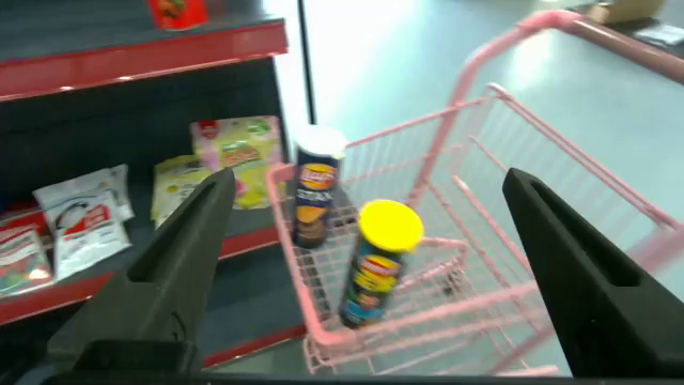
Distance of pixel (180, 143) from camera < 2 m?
Yes
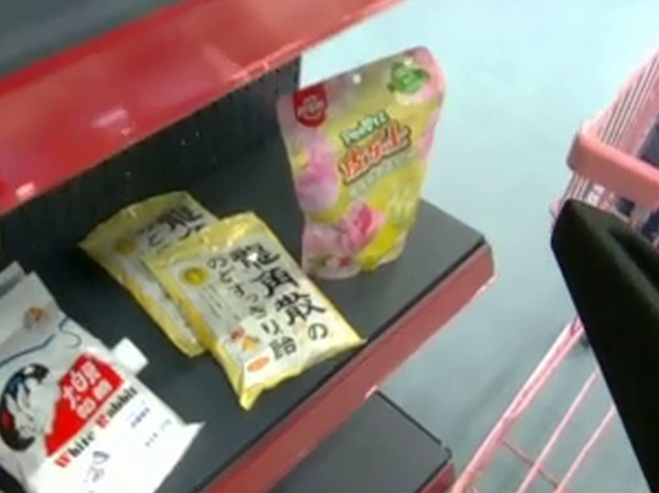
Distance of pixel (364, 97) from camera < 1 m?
Yes
